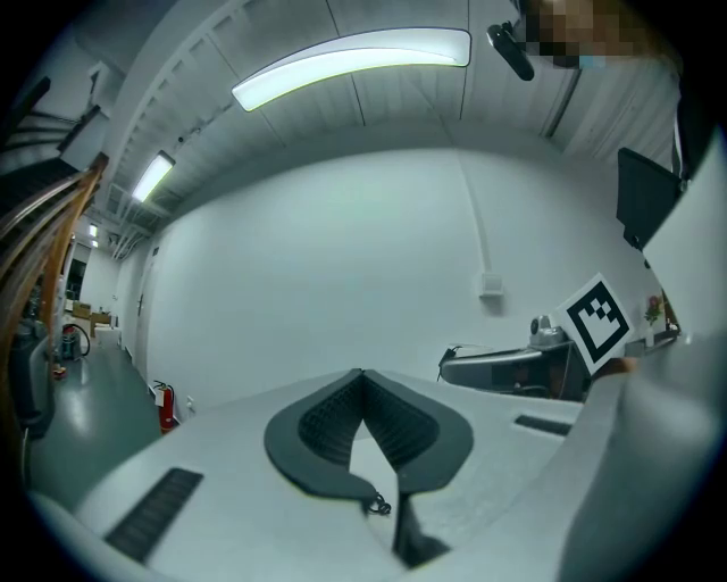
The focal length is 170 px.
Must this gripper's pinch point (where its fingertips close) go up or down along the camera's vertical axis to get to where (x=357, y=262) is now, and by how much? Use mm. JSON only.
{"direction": "up", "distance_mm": 177}

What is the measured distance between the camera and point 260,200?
1046 millimetres

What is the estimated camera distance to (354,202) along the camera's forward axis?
84.1 centimetres

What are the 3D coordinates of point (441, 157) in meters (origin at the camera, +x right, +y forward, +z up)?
(0.454, 0.793, 0.766)

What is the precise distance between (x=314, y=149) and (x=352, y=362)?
144.8 centimetres

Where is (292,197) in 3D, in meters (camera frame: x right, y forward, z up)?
(-0.445, 0.967, 0.589)

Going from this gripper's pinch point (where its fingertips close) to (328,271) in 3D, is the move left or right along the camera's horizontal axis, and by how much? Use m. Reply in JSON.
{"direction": "left", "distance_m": 0.164}

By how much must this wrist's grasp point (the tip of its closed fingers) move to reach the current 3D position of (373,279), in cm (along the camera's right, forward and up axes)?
(3.6, 61.2, 9.9)

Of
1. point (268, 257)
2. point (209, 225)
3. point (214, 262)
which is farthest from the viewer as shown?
point (209, 225)

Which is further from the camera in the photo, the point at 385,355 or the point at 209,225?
the point at 209,225

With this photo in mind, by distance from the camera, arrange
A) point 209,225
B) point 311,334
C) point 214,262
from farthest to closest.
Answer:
point 209,225 > point 214,262 > point 311,334

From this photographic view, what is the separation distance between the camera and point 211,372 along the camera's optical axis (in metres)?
0.81

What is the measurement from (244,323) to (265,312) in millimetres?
164

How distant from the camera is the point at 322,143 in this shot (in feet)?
3.46

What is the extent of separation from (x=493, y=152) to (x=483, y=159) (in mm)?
132

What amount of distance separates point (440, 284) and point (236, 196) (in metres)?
1.67

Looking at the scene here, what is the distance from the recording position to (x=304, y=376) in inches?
26.82

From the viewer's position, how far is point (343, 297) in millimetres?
731

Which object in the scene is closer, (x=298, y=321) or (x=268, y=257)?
(x=298, y=321)

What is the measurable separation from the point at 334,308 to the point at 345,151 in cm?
103.9

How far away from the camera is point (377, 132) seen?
3.136ft

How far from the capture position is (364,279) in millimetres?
731

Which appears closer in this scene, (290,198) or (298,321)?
(298,321)

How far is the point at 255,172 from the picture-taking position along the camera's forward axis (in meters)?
1.18

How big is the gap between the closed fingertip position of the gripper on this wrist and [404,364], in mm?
576

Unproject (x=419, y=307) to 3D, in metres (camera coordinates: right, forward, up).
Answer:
(0.225, 0.653, -0.070)

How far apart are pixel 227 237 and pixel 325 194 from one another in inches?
31.98
